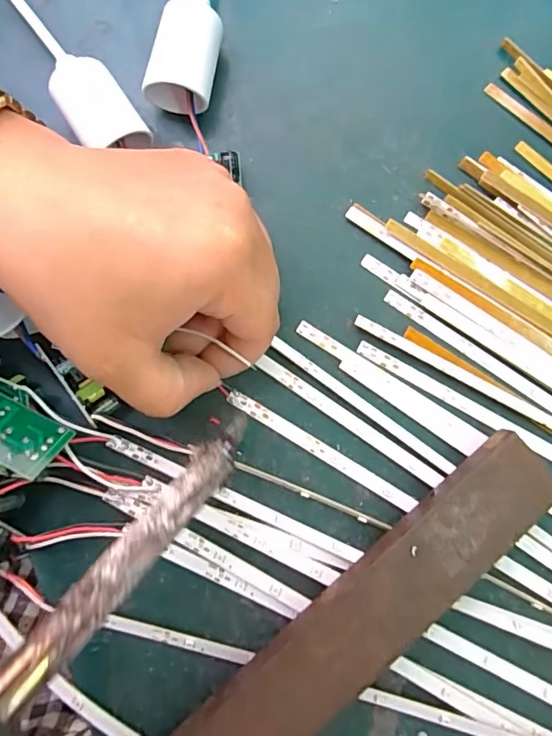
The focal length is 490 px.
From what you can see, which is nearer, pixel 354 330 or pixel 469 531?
pixel 469 531

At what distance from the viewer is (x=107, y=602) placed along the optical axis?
5.93 inches

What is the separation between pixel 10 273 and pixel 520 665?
0.235m

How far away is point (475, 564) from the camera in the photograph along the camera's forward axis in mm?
188

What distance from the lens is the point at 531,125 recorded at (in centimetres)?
21.6

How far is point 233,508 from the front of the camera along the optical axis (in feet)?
0.683

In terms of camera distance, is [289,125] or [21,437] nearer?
[21,437]

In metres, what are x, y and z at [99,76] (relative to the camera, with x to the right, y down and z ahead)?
(-0.078, -0.130, 0.203)

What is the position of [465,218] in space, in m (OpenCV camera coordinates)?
(0.088, -0.070, 0.212)

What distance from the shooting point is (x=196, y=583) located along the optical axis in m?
0.211

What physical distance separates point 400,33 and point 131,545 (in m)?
0.254

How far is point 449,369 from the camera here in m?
0.209

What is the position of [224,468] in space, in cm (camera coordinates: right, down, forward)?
(-1.7, 3.2, 17.2)

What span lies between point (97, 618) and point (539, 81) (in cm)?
28.3

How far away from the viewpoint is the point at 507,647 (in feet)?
0.677

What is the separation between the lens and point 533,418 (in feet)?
0.673

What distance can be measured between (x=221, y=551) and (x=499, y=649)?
117mm

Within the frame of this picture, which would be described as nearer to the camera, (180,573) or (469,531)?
(469,531)

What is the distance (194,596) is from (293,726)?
0.055 meters

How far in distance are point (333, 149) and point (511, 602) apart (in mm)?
210

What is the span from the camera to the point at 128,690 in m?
0.209
